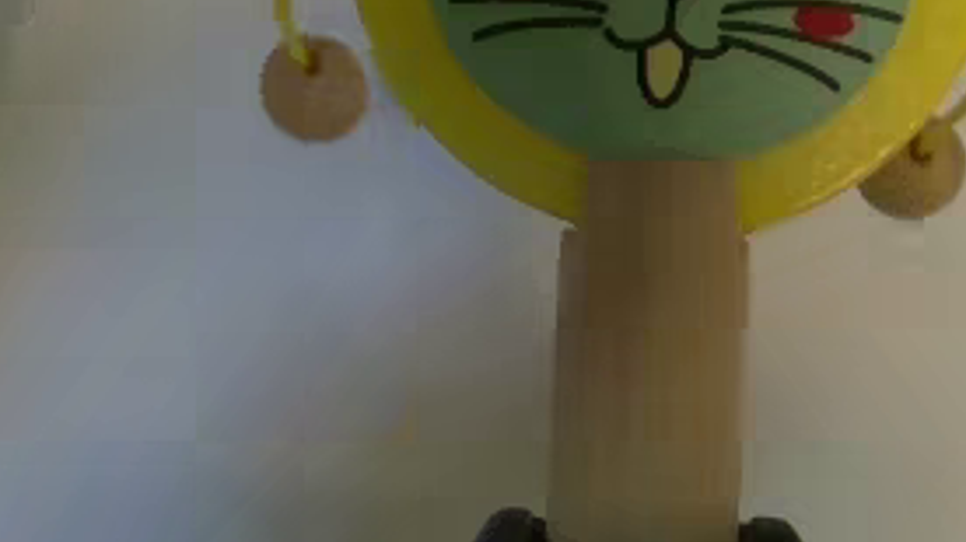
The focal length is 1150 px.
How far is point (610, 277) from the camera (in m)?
0.085
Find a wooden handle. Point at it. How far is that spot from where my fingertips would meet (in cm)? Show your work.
Where the fingertips would meet: pixel (641, 537), depth ≈ 9.9 cm
Wooden handle: pixel (649, 386), depth ≈ 8.4 cm
Forward = object depth - fingertip depth = 8.4 - 9.9 = -1.5 cm
Right of the fingertips ≈ 0.1 cm
Down from the fingertips ≈ -1.6 cm
Straight-line distance = √(forward² + right² + down²) = √((-1.5)² + 0.1² + (-1.6)²) = 2.2 cm
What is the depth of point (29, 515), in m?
0.138
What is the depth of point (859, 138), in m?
0.087
